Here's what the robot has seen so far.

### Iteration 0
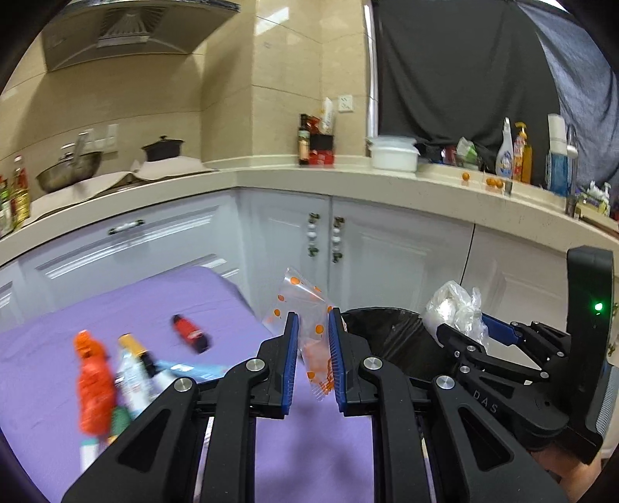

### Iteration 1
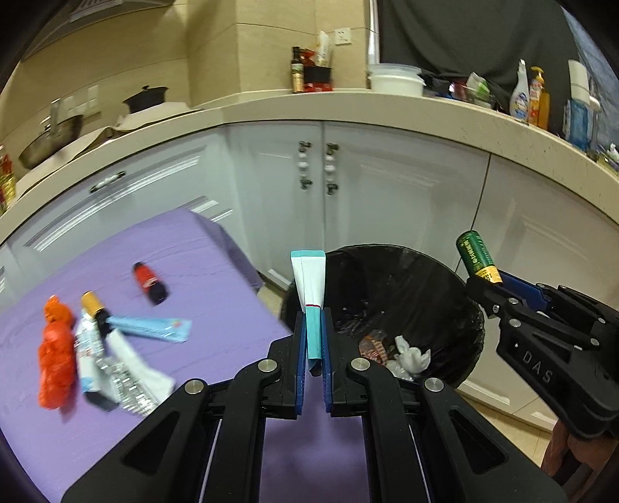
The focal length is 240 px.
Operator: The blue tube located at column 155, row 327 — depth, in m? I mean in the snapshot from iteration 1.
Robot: 0.167 m
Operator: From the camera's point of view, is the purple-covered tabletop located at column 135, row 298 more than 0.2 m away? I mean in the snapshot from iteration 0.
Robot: Yes
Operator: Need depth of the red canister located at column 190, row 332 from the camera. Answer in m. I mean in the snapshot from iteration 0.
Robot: 0.243 m
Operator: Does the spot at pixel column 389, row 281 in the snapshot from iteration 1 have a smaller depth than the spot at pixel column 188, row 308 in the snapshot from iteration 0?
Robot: No
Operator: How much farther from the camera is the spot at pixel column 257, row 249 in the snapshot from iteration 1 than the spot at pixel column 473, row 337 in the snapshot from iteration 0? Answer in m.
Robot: 0.786 m
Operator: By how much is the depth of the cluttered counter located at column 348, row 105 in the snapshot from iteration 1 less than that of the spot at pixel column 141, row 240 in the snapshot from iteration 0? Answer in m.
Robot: 0.210 m
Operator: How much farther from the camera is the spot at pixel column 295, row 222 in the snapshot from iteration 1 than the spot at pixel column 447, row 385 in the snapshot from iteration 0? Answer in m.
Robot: 0.623 m
